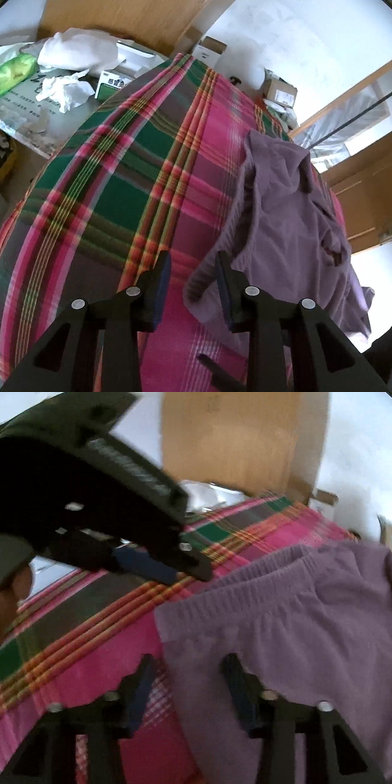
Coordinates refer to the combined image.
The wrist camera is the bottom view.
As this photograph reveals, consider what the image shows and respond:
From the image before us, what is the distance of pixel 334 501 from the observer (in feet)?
2.889

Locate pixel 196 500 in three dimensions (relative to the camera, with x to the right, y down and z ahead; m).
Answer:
(0.002, -0.265, 0.546)

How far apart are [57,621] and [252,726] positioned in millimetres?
171

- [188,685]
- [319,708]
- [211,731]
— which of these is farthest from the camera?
[188,685]

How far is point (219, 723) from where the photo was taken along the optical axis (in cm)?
9.4

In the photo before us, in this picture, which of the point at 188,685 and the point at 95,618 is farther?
the point at 95,618

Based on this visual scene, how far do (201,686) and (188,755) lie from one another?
0.150ft

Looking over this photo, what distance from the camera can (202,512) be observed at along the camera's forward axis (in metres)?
0.298

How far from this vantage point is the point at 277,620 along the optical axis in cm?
14.9

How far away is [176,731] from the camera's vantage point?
93mm

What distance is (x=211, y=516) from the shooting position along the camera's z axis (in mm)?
287

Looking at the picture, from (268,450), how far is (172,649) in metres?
0.865

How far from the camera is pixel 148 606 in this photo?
6.32 inches

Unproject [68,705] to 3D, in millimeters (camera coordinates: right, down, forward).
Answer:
(-87, 78, 93)

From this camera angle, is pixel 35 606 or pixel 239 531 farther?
pixel 239 531

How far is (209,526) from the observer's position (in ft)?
0.873

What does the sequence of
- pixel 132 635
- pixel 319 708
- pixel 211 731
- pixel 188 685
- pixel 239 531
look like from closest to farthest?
pixel 319 708 → pixel 211 731 → pixel 188 685 → pixel 132 635 → pixel 239 531

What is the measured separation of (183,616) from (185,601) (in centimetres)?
1.1

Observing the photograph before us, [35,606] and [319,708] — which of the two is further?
[35,606]

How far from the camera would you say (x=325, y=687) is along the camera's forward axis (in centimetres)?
11.0

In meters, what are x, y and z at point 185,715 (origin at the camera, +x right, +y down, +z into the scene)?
(-0.006, 0.077, 0.100)

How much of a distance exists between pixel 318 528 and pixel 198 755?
411 millimetres

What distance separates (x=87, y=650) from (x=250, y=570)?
0.489ft
